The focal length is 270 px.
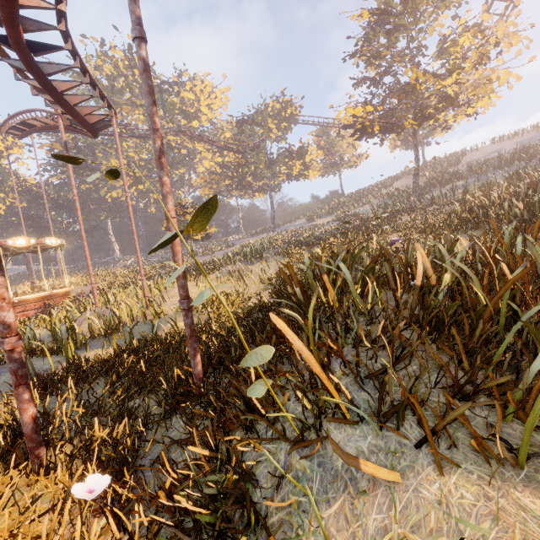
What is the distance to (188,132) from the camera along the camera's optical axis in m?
43.1

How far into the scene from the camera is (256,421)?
2.70 m

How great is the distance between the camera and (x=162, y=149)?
13.3 ft

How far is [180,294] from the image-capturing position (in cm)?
420

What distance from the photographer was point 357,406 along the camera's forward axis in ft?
6.46

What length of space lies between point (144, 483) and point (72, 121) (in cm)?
1554

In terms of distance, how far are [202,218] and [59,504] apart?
120 inches

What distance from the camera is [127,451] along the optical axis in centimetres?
357

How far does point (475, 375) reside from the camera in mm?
1991

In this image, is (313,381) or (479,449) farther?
(313,381)

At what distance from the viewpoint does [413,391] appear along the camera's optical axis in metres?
2.01

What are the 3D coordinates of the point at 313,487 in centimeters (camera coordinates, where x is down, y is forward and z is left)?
(150, 187, -30)

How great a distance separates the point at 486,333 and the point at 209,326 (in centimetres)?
759

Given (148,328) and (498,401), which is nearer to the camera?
(498,401)

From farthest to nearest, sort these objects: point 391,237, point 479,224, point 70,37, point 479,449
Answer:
point 391,237 > point 479,224 > point 70,37 > point 479,449

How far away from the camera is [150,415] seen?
4.13m

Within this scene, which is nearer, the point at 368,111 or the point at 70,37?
the point at 70,37

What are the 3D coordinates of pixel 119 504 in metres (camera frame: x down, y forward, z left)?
(2.59, 2.97, 1.66)

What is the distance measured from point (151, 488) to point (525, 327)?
14.6 feet

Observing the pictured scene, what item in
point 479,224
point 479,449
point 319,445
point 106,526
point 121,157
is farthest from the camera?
point 121,157

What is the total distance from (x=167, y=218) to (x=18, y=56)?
8312mm

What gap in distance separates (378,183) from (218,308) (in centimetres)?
4786

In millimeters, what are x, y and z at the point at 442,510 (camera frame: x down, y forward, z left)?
(1272, 1431, -914)
